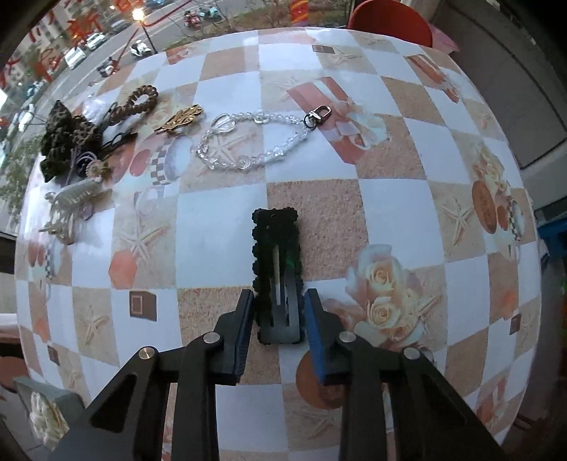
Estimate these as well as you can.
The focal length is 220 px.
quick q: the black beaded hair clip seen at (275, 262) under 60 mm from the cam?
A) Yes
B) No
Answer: B
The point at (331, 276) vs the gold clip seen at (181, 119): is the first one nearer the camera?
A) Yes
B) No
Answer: A
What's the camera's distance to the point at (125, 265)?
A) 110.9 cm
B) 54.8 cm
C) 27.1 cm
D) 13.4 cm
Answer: D
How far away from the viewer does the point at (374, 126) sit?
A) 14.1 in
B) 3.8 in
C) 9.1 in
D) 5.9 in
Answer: D
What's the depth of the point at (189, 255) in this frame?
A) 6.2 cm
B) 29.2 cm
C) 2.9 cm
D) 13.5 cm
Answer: D
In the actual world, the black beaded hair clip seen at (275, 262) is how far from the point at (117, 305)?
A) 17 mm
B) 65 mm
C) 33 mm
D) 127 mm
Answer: D
